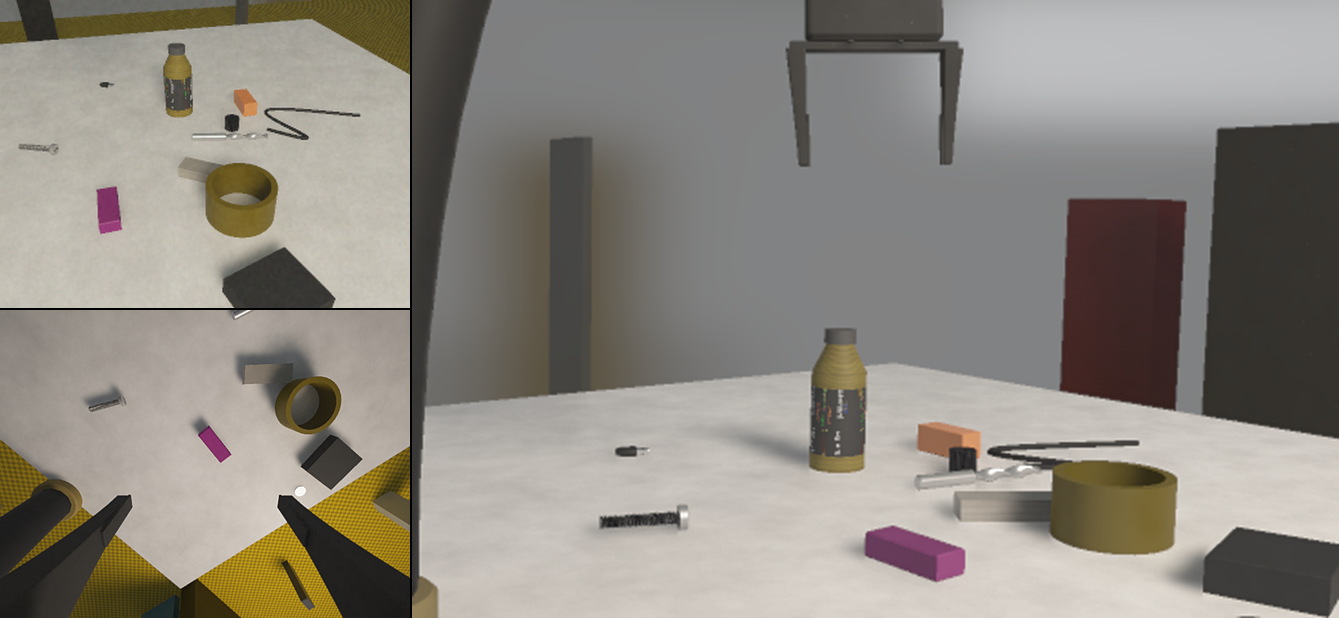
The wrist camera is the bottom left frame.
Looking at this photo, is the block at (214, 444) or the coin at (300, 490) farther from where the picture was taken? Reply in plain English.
Checking the block at (214, 444) against the coin at (300, 490), the farther from the camera turns out to be the coin.
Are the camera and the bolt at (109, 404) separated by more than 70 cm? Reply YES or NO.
NO
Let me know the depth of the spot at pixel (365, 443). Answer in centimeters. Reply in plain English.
The spot at pixel (365, 443) appears at a camera distance of 40.4 cm.
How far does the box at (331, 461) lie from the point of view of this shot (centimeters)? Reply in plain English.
The distance between the lens and the box at (331, 461) is 38.7 cm.
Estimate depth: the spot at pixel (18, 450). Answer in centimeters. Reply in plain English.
The spot at pixel (18, 450) lies at roughly 37.6 cm from the camera.
